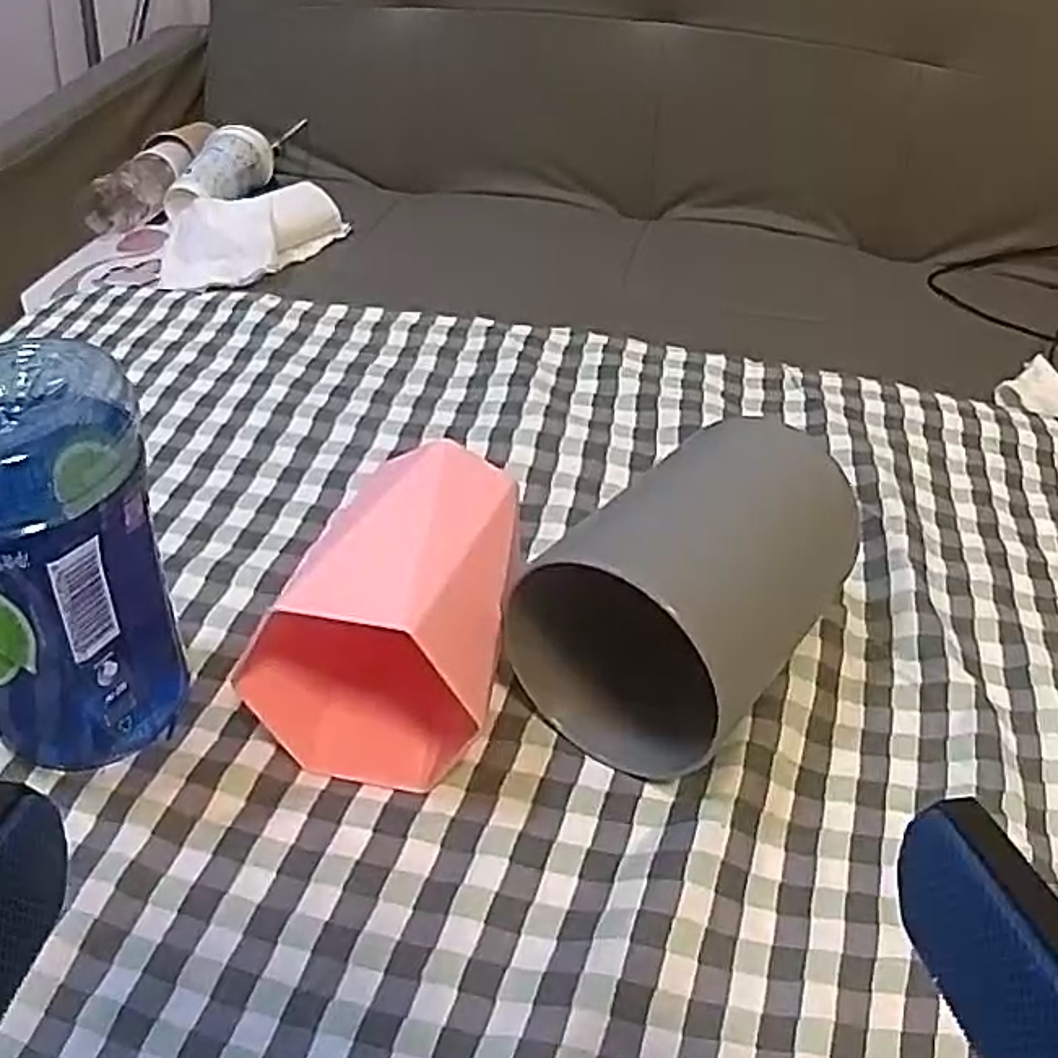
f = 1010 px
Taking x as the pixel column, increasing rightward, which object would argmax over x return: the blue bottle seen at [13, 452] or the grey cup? the grey cup
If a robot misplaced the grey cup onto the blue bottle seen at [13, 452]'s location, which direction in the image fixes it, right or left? right
